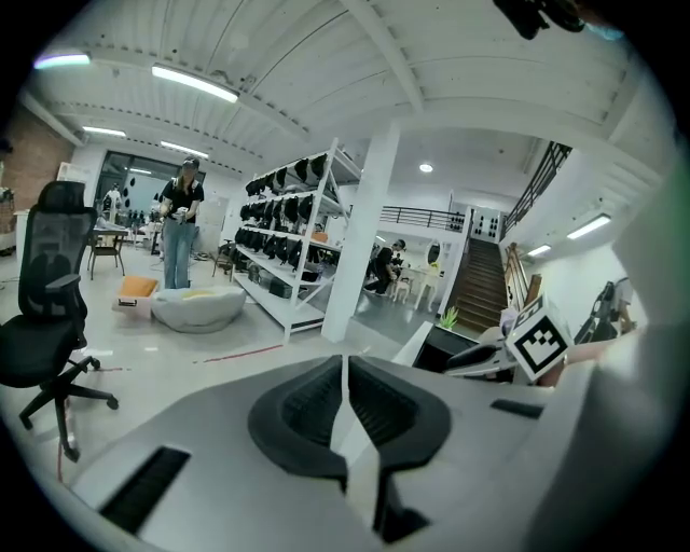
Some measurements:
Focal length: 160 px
- the point at (x=230, y=293) vs the point at (x=275, y=336), which is further away
A) the point at (x=275, y=336)
B) the point at (x=230, y=293)
- A
- Report the point-to-point distance between the point at (x=230, y=293) and the point at (x=340, y=134).
A) 2.6 m
B) 1.4 m
- A
- Is the point at (x=194, y=265) less than 1 m from the camera?
A) Yes
B) No
- B
- How far back from the lens is the point at (x=298, y=164)?
A) 2.1 m
B) 1.0 m
C) 1.4 m
- C
- camera to the point at (x=437, y=249) longer than camera to the point at (x=340, y=134)?
A) Yes
B) No
- A
- camera to the point at (x=423, y=311) distance pls
A) 1.6 m
B) 3.1 m
- B
